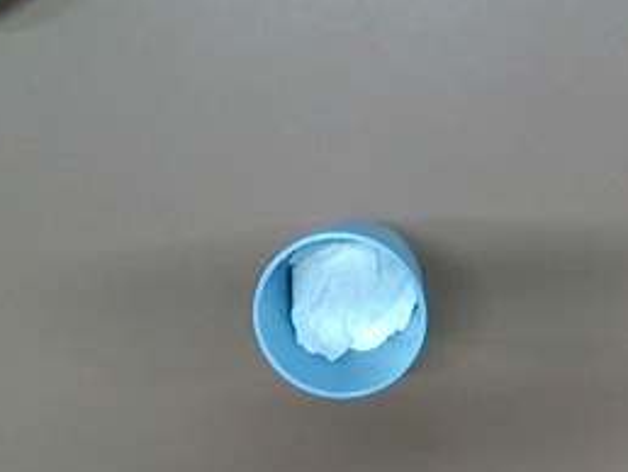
How far is the spot at pixel (83,268) from the cup @ (339,312)? Answer in cm. Reply in plain English.
Answer:
Roughly 15.8 centimetres.
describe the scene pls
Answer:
A light blue round container, like a cup, is seen from above with a crumpled white wad inside that looks like tissue or paper. It sits on a plain grayish-brown surface with soft shadows around it. A small bit of something dark shows at the top left corner.
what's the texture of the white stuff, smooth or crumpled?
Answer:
Crumpled and wrinkled
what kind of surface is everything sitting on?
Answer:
Plain, flat grayish-brown surface
